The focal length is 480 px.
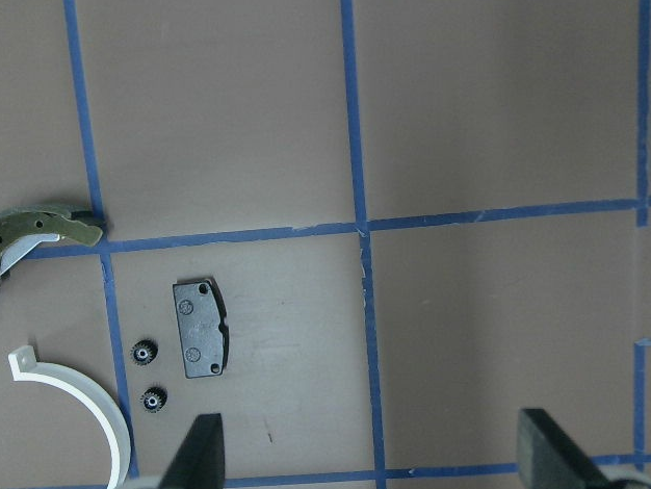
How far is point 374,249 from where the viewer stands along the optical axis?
1.426ft

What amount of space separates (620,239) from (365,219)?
0.736 ft

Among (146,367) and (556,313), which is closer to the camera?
(556,313)

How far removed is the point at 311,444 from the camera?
1.510 feet

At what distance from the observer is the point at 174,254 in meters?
0.445

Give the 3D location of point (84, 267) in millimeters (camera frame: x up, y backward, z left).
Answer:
(-22, -452, 225)

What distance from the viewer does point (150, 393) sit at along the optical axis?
0.453 meters

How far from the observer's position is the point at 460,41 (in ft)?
1.341

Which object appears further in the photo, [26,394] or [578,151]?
[26,394]

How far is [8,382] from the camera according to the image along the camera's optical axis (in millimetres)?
469

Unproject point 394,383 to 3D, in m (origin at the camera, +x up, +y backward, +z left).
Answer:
(-0.130, -0.449, -0.065)

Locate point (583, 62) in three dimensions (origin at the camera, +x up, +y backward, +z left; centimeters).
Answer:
(15.3, -40.5, -21.8)

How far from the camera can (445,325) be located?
0.439 m

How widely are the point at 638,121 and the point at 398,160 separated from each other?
0.205 metres

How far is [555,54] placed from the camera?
406 mm

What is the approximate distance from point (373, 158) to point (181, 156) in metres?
0.172

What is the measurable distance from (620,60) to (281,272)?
34.2 cm

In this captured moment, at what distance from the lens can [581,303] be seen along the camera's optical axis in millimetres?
430

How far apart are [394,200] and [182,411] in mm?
284

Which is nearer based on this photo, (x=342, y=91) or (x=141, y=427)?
(x=342, y=91)

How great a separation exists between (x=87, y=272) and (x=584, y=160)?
0.458 metres
